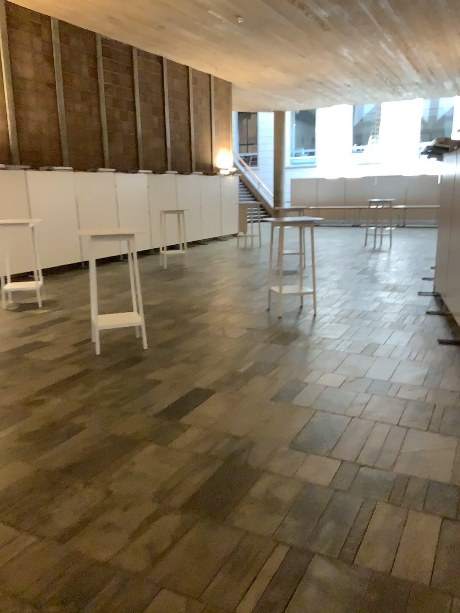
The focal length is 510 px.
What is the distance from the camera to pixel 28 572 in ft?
7.00

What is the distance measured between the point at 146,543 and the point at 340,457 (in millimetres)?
1262

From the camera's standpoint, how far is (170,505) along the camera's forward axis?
257 cm

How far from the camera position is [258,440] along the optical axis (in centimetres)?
323

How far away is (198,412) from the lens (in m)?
3.64

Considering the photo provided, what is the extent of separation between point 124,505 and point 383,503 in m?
1.30

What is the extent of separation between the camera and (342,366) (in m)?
4.55

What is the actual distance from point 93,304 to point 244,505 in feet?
9.72

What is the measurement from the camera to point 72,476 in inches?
111

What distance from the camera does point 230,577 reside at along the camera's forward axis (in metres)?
2.09

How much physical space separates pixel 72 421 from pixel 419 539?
2.28m

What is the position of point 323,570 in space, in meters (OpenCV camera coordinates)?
(0.39, 1.12, 2.12)

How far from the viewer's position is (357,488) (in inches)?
106

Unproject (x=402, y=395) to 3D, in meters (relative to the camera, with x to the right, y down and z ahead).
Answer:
(1.32, 0.73, 3.91)

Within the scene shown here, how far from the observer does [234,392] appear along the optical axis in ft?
13.0

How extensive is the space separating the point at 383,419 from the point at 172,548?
72.1 inches

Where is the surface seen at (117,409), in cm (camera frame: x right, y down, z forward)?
(-80, 79, 368)
